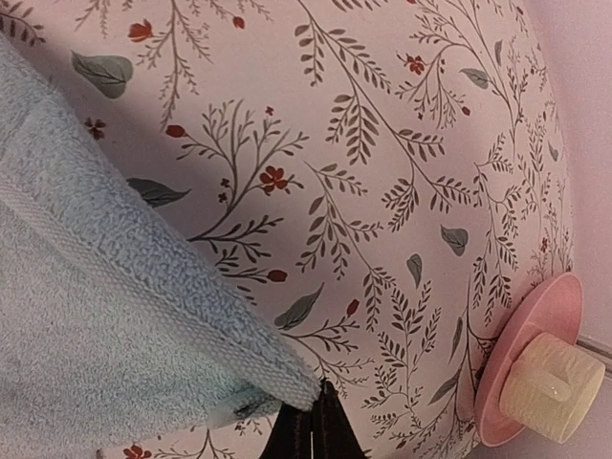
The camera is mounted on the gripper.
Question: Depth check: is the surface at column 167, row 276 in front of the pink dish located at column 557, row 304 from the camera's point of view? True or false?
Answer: true

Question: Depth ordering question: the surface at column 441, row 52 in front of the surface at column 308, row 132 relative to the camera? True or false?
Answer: false

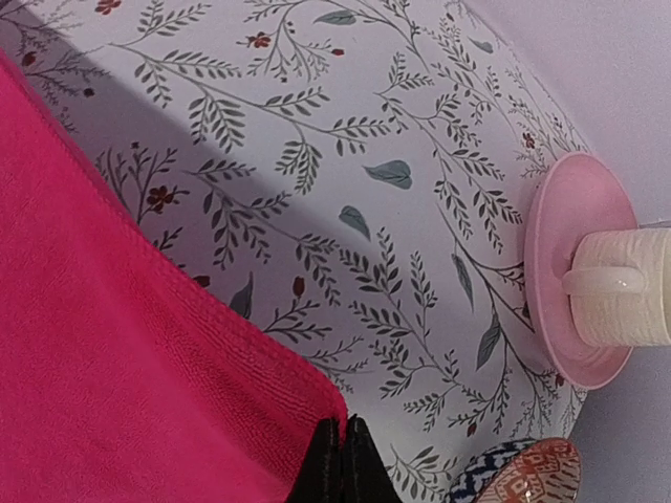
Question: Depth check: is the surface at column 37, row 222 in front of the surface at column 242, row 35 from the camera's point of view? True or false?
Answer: true

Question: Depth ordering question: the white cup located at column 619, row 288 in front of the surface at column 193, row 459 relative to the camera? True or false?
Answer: false

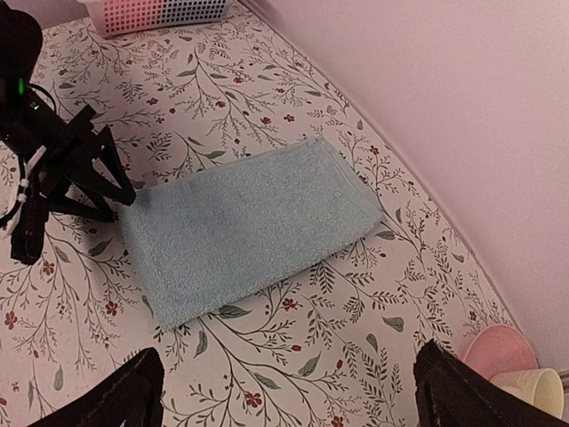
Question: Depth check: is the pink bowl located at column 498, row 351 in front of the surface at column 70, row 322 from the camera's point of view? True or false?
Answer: false

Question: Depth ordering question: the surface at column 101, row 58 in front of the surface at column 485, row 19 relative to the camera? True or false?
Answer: false

